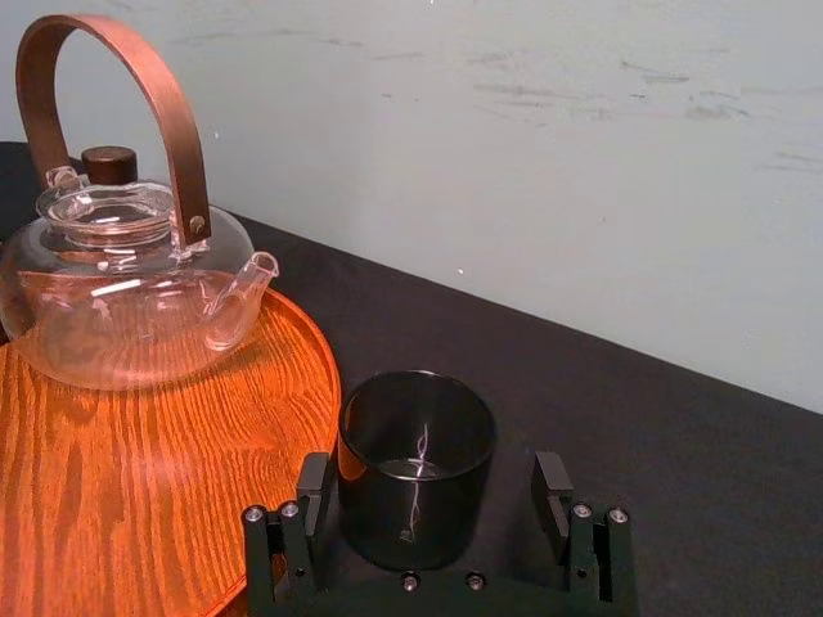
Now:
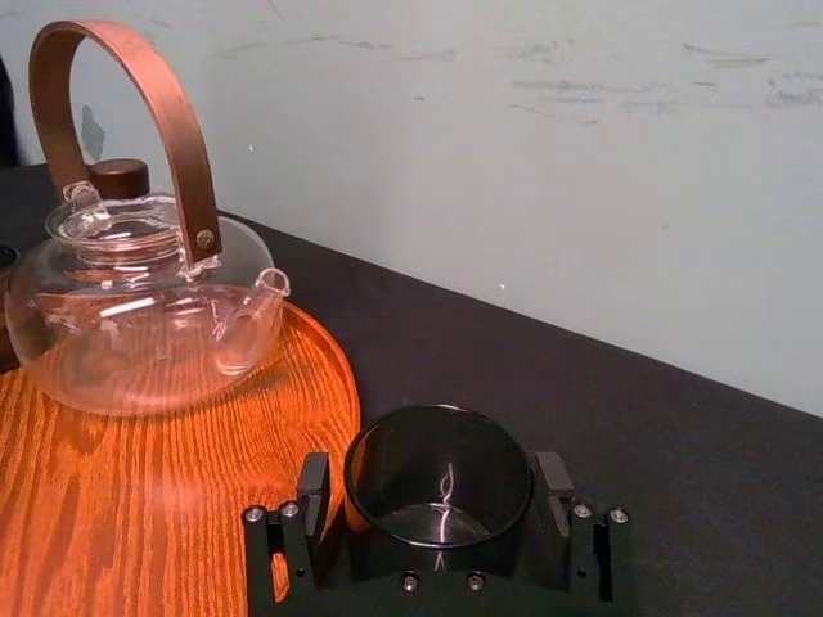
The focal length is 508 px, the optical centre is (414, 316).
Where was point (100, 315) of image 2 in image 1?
[92, 294]
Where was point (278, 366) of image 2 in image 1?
[258, 344]
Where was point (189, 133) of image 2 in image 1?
[186, 126]
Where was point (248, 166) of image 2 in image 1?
[214, 153]
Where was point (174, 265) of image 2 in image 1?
[162, 249]
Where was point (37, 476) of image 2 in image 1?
[37, 445]
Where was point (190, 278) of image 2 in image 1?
[181, 260]
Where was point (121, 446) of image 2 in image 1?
[115, 417]
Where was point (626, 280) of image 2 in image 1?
[572, 266]
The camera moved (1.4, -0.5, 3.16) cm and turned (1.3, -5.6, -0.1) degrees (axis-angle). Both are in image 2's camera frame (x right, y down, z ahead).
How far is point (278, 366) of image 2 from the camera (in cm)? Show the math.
Same point in image 1: (258, 344)
Lens distortion: small
Without the rotation = (258, 344) rotated by (-1.3, 5.6, 0.1) degrees = (311, 355)
Disparity in x = 311 - 278 = 33 px
Pixels from centre = 311 - 414 = -103 px
Depth = (focal length * move right - pixels from centre * move ahead) / disparity = (508 * 1.4 - (-103) * 3.16) / 33 = (711.2 - (-325.48)) / 33 = 1036.68 / 33 = 31.4 cm
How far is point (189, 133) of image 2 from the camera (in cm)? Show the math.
Same point in image 1: (186, 126)
Lens distortion: small
Without the rotation = (186, 126) rotated by (-1.3, 5.6, 0.1) degrees = (245, 146)
Disparity in x = 245 - 189 = 56 px
Pixels from centre = 245 - 414 = -169 px
Depth = (focal length * move right - pixels from centre * move ahead) / disparity = (508 * 1.4 - (-169) * 3.16) / 56 = (711.2 - (-534.04)) / 56 = 1245.24 / 56 = 22.2 cm
